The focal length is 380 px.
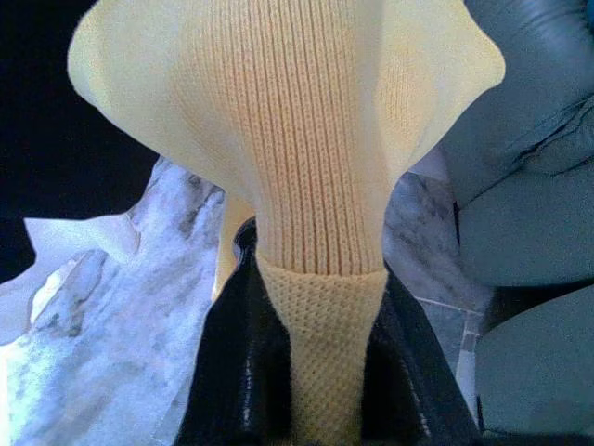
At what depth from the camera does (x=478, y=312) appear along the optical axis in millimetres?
834

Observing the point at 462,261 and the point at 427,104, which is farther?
the point at 462,261

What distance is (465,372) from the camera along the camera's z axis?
0.80 m

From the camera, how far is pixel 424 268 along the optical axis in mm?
856

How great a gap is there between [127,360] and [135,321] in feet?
0.24

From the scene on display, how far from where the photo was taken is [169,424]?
2.243 ft

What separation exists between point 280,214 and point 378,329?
0.02 meters

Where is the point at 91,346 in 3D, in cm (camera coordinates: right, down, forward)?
(-39.8, 24.7, 72.6)

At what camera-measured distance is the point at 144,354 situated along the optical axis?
2.389ft

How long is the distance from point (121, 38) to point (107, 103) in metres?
0.02

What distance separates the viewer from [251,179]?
0.208 ft

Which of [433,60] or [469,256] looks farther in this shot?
[469,256]

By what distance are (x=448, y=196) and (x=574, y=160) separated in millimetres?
404

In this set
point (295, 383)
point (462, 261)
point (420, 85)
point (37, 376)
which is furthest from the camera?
point (462, 261)

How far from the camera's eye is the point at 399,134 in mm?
80

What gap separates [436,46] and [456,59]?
15 millimetres

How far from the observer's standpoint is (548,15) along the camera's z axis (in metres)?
0.56

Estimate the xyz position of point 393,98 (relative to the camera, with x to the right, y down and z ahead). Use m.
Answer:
(0.020, -0.025, 0.078)

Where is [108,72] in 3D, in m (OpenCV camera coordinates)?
(-0.047, -0.037, 0.094)

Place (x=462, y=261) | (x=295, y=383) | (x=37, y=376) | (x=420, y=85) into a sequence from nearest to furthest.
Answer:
(x=295, y=383), (x=420, y=85), (x=37, y=376), (x=462, y=261)

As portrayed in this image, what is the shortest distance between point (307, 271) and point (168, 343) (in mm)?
766

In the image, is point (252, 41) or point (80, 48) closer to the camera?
point (252, 41)

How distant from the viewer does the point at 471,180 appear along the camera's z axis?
818 mm
